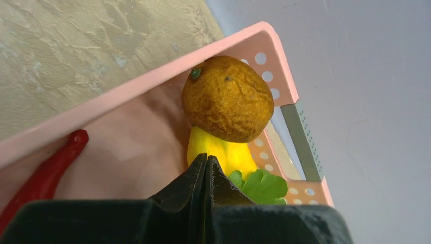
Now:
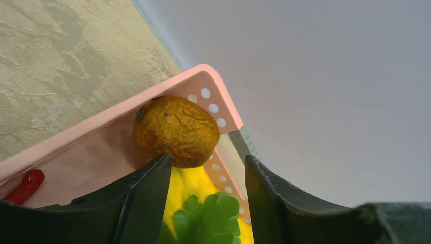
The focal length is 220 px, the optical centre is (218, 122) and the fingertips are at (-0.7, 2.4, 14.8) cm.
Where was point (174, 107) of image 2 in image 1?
[236, 72]
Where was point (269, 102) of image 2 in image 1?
[320, 77]
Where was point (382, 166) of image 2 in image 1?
out of view
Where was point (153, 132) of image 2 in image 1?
[209, 96]
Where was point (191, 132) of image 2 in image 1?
[249, 104]
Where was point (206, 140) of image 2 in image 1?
[261, 115]
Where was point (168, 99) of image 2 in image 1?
[230, 61]
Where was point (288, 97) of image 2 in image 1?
[344, 71]
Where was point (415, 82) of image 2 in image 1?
out of view
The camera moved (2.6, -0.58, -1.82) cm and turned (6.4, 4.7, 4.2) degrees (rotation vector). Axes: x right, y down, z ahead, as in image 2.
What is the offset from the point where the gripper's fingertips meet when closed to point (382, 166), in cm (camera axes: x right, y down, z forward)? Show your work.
Match in image 1: out of view, so can't triangulate
Estimated depth ≈ 28.7 cm
Right of the camera ≈ 21.7 cm
Down from the camera ≈ 5.8 cm
From the fingertips = (right, down, depth) − fingertips = (21.7, 5.8, 28.7) − (-0.7, 2.4, 14.8) = (22.4, 3.4, 13.9) cm
Would closing now pinch that exact spot? no
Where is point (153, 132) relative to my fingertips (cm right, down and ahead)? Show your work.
Match in image 1: (209, 96)
Lens distortion: small
Corrected for the turn = (209, 96) rotated by (-6.4, -4.7, -4.2) degrees = (190, 122)
Parallax in x = 190 − 153 = 37 px
Pixels from centre = 190 − 218 = -28 px
Depth = (focal length × move right − pixels from centre × move ahead) ÷ parallax = (220 × 2.6 − (-28) × (-1.82)) ÷ 37 = (572 − 50.96) ÷ 37 = 521.04 ÷ 37 = 14.1 cm
Right of the camera = (x − centre x) × depth ÷ focal length = (153 − 218) × 14.1 ÷ 220 = -4.2 cm
Down from the camera = (y − centre y) × depth ÷ focal length = (132 − 122) × 14.1 ÷ 220 = 0.6 cm
From the fingertips = (right, down, depth) − fingertips = (-4.2, 0.6, 14.1) − (-0.7, 2.4, 14.8) = (-3.5, -1.8, -0.7) cm
Would closing now pinch that exact spot? maybe
